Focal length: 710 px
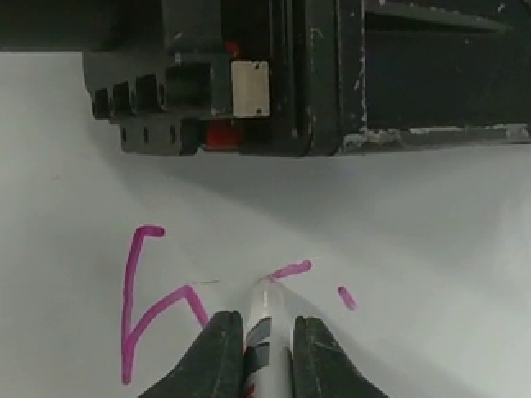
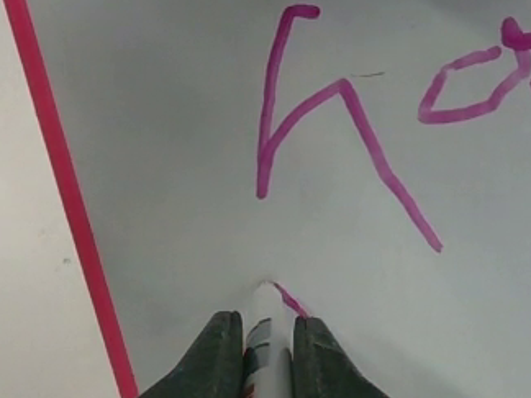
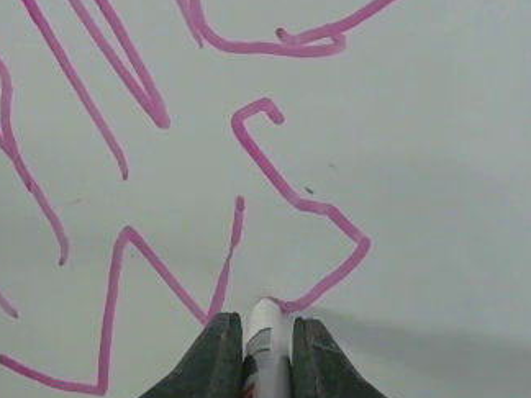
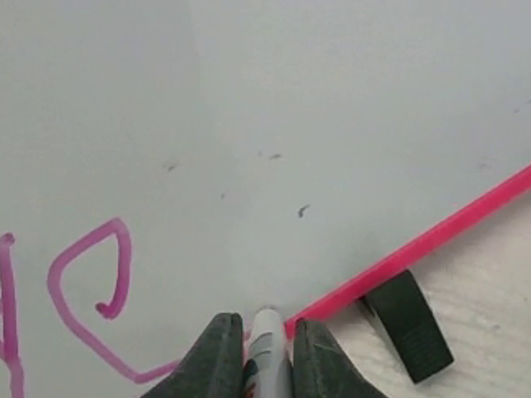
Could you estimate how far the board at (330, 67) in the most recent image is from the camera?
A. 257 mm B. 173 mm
B
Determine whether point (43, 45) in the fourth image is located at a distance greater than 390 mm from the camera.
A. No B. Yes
A
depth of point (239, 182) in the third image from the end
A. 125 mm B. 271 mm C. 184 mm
C
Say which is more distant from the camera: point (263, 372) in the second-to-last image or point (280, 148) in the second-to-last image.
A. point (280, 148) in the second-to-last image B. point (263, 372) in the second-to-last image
A
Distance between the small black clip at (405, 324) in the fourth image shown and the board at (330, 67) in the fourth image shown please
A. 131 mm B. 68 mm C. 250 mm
B
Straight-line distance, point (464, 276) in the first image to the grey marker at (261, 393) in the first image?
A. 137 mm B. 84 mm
B
